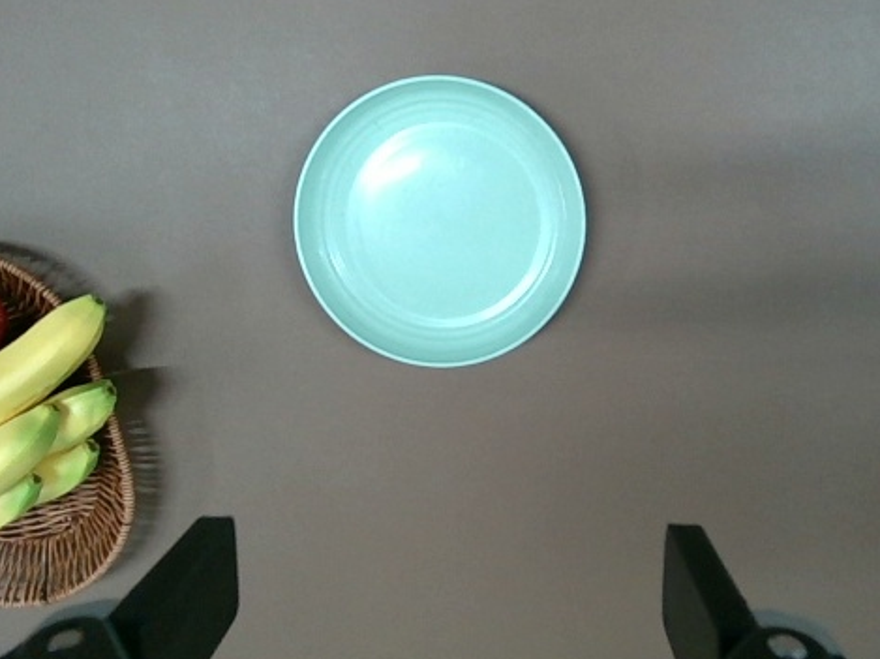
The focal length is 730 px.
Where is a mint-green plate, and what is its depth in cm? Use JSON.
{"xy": [440, 196], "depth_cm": 50.8}
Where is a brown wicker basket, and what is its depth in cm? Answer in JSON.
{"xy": [68, 539], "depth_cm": 56.0}
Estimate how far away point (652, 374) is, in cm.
53.8
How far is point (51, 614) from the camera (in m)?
0.590
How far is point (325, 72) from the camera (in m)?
0.499
